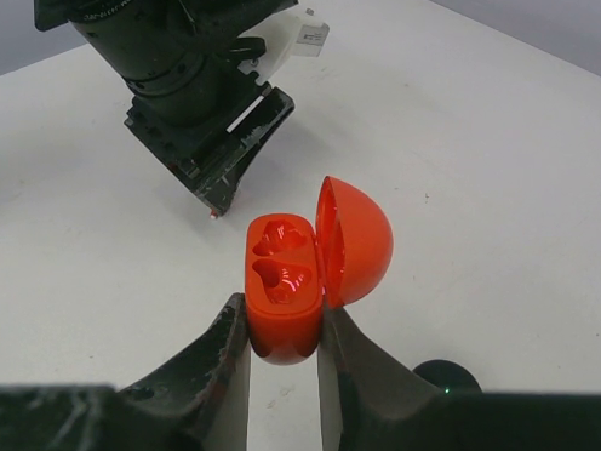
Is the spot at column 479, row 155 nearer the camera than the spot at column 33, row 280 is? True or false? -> false
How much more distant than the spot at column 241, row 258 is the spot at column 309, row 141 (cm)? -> 9.6
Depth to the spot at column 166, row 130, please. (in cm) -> 33.4
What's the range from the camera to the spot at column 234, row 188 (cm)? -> 39.9
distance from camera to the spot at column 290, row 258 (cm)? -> 13.1
